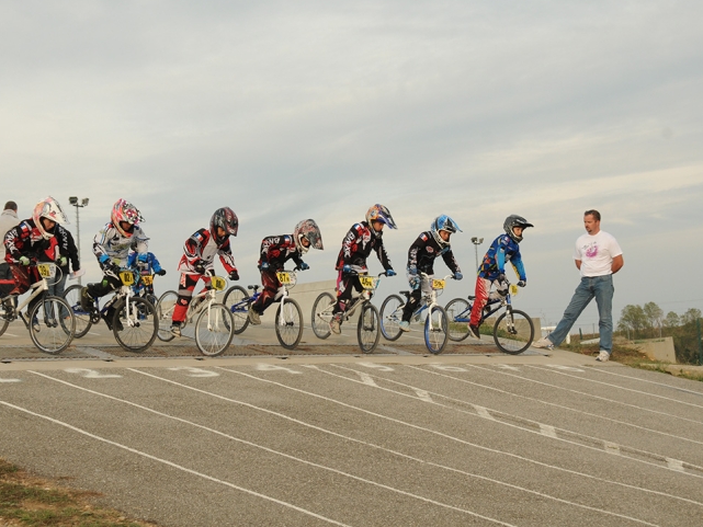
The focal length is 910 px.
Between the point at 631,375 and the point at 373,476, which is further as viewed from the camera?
the point at 631,375

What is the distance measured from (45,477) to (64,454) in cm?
51

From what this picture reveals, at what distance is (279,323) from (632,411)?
17.9 feet

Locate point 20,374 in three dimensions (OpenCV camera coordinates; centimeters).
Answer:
(-377, 126, 1025)

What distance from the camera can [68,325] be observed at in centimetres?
1214

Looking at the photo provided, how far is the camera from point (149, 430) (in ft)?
27.6

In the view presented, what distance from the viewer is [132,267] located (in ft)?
44.7

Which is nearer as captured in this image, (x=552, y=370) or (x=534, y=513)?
(x=534, y=513)

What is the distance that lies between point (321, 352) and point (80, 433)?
21.9ft

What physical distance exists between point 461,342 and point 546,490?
936cm

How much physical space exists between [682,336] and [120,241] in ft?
137

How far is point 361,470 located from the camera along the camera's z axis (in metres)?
7.91

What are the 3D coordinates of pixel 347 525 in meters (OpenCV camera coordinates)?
(-0.03, 1.89, 6.58)

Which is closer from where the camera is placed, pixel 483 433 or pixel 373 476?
pixel 373 476

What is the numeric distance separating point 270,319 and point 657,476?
15.5 m

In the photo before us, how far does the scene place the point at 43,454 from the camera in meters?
7.50

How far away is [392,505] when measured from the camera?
7.08 m

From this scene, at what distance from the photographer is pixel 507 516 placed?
23.2 feet

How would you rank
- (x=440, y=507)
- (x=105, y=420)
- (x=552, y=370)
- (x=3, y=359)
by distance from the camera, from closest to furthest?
(x=440, y=507) → (x=105, y=420) → (x=3, y=359) → (x=552, y=370)

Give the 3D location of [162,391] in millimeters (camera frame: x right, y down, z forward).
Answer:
(-2081, 1416, 9989)

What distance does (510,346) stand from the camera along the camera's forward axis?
15828 mm

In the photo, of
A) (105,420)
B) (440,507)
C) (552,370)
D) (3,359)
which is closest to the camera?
(440,507)

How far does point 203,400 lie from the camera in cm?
978
